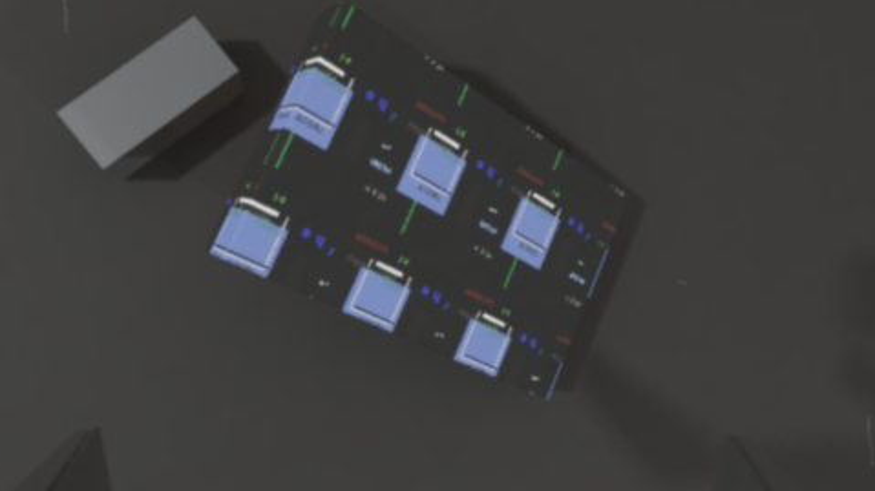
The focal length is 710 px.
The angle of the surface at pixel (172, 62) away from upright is 90 degrees.
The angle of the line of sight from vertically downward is 11 degrees.
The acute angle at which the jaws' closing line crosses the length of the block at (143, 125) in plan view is 40 degrees.
